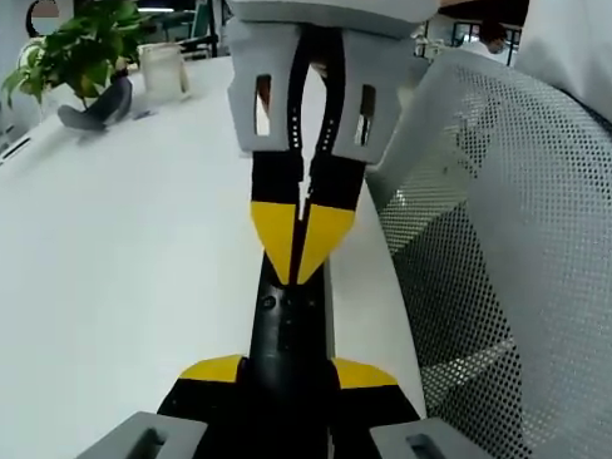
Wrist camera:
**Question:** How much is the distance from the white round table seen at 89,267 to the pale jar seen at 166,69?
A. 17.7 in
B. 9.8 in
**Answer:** A

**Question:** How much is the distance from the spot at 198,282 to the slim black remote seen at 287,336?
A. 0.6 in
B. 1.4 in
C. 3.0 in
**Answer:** C

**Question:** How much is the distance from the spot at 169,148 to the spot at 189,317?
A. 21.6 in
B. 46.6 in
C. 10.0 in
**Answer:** C

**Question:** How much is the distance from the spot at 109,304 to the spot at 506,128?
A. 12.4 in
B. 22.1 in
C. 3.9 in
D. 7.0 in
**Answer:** A

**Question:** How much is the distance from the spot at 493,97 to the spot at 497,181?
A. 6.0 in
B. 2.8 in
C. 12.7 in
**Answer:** B

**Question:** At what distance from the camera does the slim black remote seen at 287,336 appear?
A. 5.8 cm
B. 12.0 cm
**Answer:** B

